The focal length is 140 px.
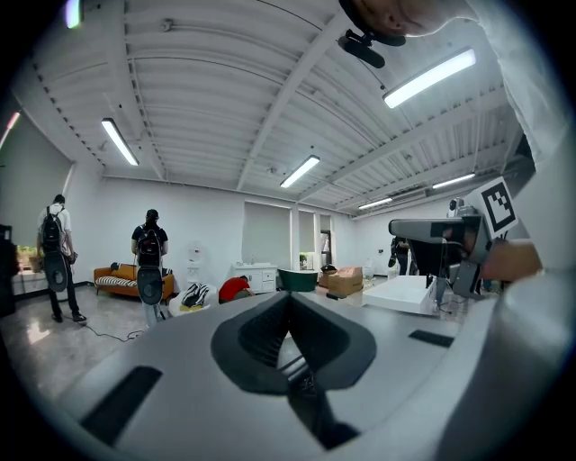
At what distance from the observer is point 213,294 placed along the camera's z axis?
185.1 centimetres

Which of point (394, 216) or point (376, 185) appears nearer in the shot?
point (376, 185)

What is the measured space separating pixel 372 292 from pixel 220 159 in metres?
3.383

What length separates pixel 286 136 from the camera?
1.882m

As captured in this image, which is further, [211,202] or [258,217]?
[258,217]

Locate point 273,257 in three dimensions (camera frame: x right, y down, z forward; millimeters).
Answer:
(-397, 823, 3711)

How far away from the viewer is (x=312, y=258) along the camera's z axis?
179.76 inches

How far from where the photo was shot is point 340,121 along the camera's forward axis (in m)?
1.545

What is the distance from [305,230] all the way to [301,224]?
245mm

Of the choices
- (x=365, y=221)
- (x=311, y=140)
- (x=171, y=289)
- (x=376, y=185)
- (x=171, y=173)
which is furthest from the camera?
(x=365, y=221)

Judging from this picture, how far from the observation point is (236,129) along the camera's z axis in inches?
66.48

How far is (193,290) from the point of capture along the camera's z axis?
6.111 ft

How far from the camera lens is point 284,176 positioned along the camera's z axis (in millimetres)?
3088

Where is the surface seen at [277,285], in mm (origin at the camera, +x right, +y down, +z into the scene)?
(-255, 1528, 3378)

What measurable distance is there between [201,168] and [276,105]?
2222 mm

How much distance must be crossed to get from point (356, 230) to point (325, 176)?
3.658m

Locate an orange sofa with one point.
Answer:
[118,281]

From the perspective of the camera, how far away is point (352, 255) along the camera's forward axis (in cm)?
533.8
